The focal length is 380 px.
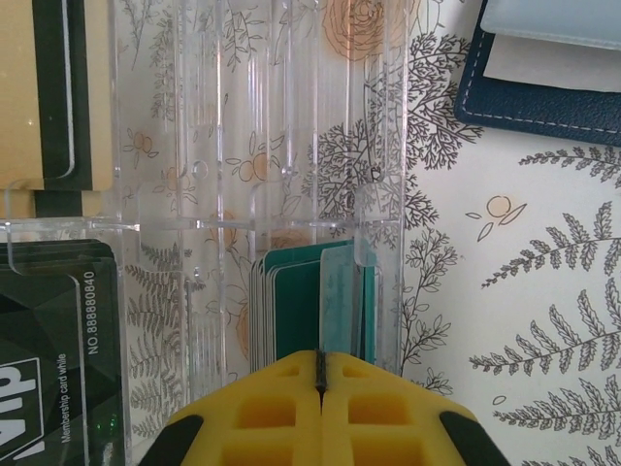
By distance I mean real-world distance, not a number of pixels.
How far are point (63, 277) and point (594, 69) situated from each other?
0.544ft

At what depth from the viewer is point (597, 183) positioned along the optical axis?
0.11m

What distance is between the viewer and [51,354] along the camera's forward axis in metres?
0.11

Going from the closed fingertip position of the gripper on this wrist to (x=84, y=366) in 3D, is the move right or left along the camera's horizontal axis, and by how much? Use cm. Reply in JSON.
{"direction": "left", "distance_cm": 7.5}

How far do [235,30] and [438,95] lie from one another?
0.340 feet

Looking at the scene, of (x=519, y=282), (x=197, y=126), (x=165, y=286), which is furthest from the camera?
(x=165, y=286)

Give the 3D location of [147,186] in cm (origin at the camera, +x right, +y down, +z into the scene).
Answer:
(-9.6, -2.7, 21.9)

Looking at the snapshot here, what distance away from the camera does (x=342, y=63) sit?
0.15 m

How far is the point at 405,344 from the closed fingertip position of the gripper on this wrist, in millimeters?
65

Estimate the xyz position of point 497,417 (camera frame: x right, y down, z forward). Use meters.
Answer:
(0.065, 0.065, 0.133)

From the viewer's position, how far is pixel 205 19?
0.19 m

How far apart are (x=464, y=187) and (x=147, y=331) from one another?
0.647ft

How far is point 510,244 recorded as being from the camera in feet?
0.41

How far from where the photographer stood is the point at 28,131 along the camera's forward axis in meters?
0.11

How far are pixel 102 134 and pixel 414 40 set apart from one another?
11.3cm

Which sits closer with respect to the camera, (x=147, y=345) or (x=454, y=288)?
(x=454, y=288)

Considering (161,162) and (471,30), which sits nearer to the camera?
(471,30)

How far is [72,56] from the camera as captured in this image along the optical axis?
0.11 m

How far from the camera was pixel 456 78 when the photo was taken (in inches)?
5.18

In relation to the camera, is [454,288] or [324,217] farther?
[324,217]

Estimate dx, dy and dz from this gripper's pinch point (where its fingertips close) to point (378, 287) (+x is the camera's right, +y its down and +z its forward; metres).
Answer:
(0.022, -0.015, 0.043)

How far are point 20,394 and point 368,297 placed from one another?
10.9 centimetres

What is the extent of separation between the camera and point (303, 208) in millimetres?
166

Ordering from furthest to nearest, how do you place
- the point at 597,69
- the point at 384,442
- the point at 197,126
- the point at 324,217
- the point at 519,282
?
the point at 197,126 → the point at 324,217 → the point at 519,282 → the point at 597,69 → the point at 384,442

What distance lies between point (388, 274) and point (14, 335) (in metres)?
0.12

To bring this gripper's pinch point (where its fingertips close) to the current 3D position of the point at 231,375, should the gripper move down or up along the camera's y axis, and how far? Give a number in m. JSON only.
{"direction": "down", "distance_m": 0.039}

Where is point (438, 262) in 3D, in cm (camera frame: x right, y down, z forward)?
(4.6, 1.1, 13.9)
